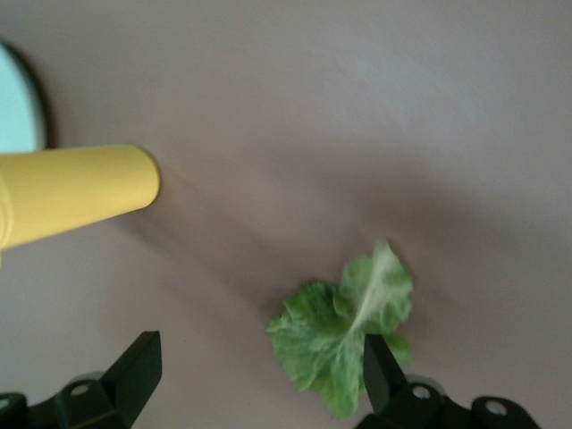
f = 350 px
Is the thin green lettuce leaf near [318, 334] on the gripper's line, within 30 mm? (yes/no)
no
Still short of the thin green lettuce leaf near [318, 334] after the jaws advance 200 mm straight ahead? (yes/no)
no
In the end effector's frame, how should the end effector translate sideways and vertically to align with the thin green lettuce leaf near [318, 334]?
right 38 mm, down 58 mm
